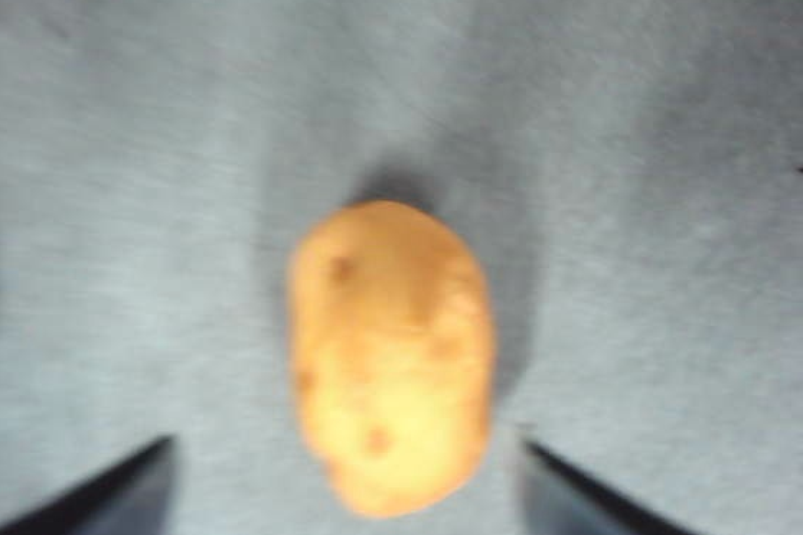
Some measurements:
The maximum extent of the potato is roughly 9.3 cm.
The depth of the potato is 16.9 cm.
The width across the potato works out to 6.0 cm.
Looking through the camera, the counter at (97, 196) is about 23.9 cm away.
